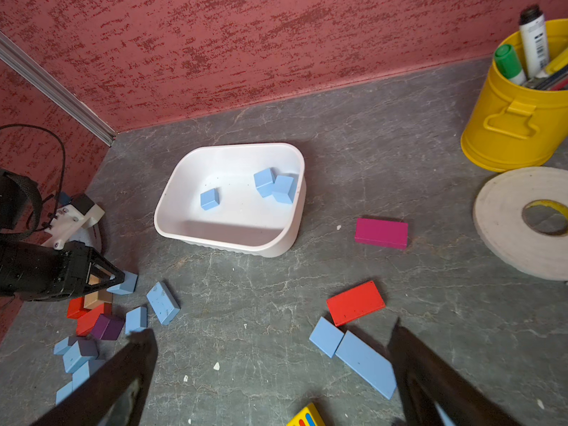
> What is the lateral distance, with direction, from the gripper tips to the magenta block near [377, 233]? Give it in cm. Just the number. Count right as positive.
13.5
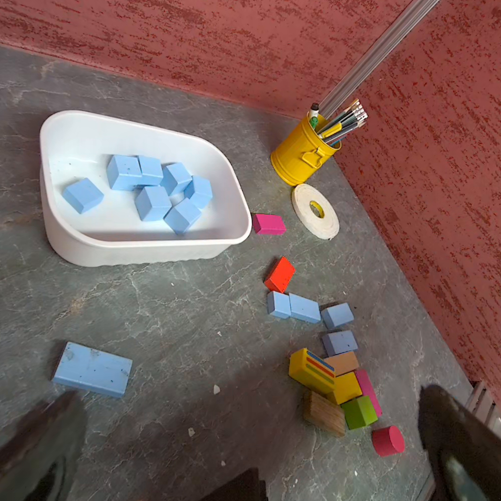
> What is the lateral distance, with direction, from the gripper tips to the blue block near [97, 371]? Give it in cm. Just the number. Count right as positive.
-13.7
